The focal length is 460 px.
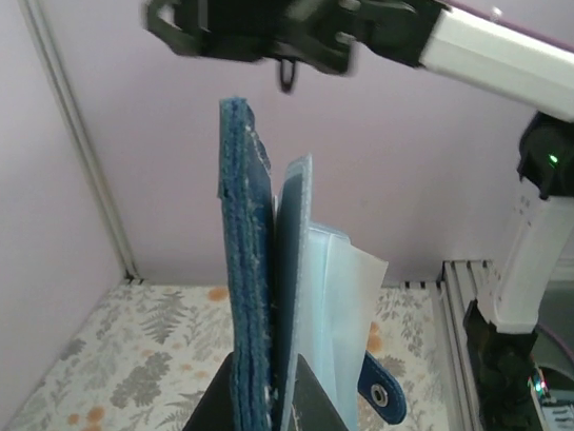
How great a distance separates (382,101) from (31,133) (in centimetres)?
63.9

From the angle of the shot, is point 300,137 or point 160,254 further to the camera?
point 160,254

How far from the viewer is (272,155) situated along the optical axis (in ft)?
2.953

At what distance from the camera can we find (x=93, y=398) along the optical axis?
2.508 feet

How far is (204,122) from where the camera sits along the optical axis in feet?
2.899

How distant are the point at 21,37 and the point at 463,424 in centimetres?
95.7

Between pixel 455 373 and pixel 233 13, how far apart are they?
63.4cm

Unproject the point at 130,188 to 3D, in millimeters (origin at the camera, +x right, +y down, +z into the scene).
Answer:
(-348, -61, 989)

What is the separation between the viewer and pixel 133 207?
1012 mm

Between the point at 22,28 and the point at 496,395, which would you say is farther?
the point at 22,28

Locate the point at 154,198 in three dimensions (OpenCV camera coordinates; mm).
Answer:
(-294, -37, 991)

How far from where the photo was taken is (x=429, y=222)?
0.924 meters

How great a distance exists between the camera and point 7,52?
75.0 cm

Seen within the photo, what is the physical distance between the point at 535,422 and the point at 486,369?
0.102 metres

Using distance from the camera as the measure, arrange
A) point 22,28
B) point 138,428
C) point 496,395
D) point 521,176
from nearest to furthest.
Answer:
point 521,176 < point 496,395 < point 138,428 < point 22,28

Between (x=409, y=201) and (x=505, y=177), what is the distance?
0.568 ft

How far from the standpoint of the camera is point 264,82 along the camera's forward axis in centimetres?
82.8

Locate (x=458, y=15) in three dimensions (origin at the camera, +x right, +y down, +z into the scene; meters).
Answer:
(0.140, -0.164, 0.380)

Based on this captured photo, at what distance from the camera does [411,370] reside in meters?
0.742

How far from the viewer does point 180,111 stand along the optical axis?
879mm

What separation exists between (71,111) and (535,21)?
0.836 metres

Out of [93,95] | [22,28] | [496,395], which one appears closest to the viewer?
[496,395]

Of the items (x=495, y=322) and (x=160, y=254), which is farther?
(x=160, y=254)
